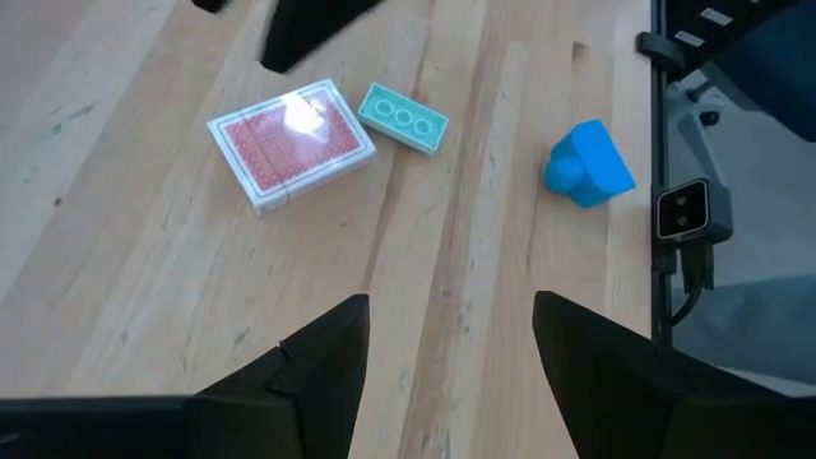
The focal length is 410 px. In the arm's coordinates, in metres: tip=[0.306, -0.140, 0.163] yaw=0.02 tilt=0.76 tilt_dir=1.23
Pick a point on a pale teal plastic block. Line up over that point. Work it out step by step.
Pale teal plastic block: at (389, 112)
Going straight down, the gripper lands at: (345, 351)
Gap right in the image ≈ 0.020 m
Gap up in the image ≈ 0.170 m
Image right, in the arm's axes = (cos(yaw), sin(yaw)) = (cos(0.02), sin(0.02)) = (1.000, 0.020)
Image up, in the arm's axes = (-sin(yaw), cos(yaw)) = (-0.020, 1.000)
Move = gap right × image right + gap up × image up = 0.020 × (1.000, 0.020) + 0.170 × (-0.020, 1.000) = (0.017, 0.170) m
New position = tip + move = (0.306, -0.140) + (0.017, 0.170) = (0.323, 0.030) m
Distance to move = √(0.017² + 0.170²) = 0.171 m
Already lined up (within 0.02 m)? 0.171 ≥ 0.02, so no
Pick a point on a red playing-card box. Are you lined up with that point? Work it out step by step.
Red playing-card box: at (293, 140)
Going straight down, the gripper lands at: (345, 351)
Gap right in the image ≈ -0.044 m
Gap up in the image ≈ 0.132 m
Image right, in the arm's axes = (cos(yaw), sin(yaw)) = (cos(0.02), sin(0.02)) = (1.000, 0.020)
Image up, in the arm's axes = (-sin(yaw), cos(yaw)) = (-0.020, 1.000)
Move = gap right × image right + gap up × image up = -0.044 × (1.000, 0.020) + 0.132 × (-0.020, 1.000) = (-0.047, 0.131) m
New position = tip + move = (0.306, -0.140) + (-0.047, 0.131) = (0.259, -0.009) m
Distance to move = √((-0.047)² + 0.131²) = 0.139 m
Lined up (within 0.02 m)? 0.139 ≥ 0.02, so no
